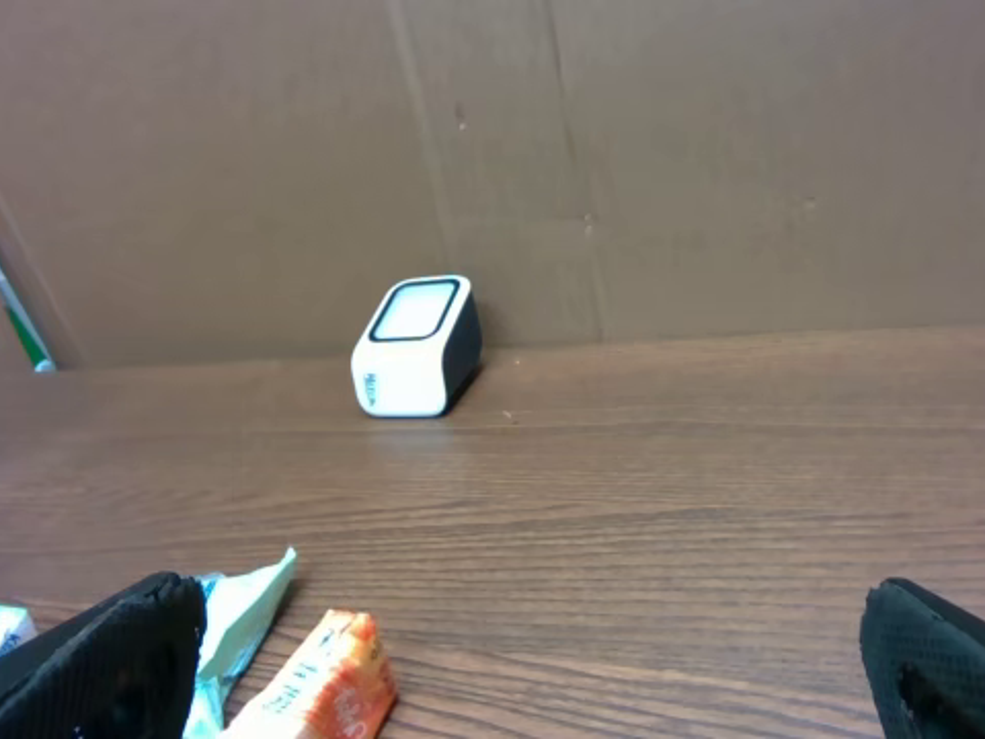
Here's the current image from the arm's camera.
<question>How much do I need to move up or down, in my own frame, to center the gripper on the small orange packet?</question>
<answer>Down by 16 cm</answer>
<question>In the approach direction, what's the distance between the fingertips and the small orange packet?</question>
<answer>11 cm</answer>
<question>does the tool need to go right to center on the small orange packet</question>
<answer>Nope</answer>
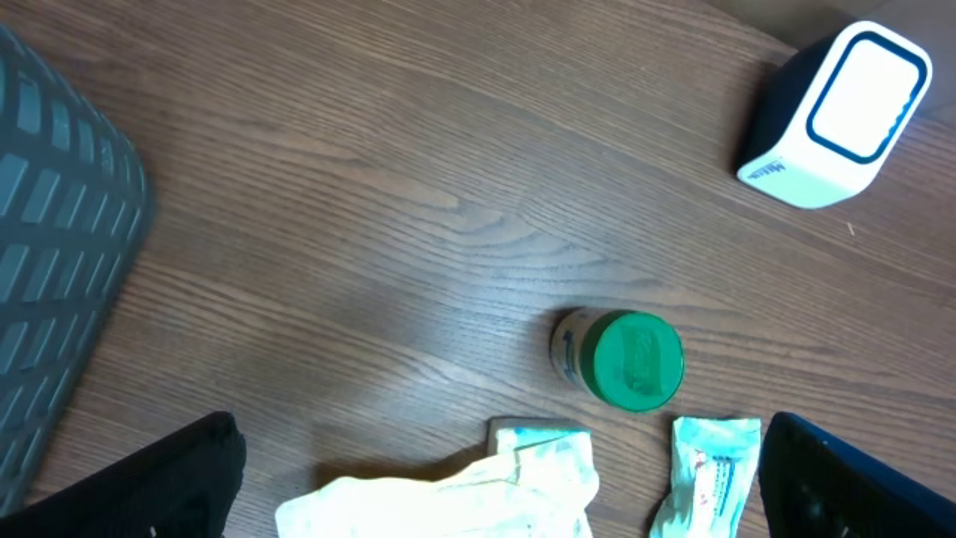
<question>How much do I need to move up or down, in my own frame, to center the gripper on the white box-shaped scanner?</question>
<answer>Up by 3 cm</answer>
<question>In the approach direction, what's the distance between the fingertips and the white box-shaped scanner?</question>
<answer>32 cm</answer>
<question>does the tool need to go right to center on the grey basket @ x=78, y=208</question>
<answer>Nope</answer>
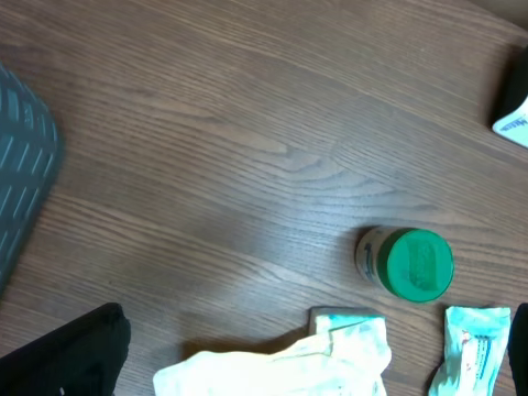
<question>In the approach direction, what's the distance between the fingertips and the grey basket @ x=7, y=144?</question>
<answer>15 cm</answer>
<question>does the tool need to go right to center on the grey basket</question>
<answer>Nope</answer>
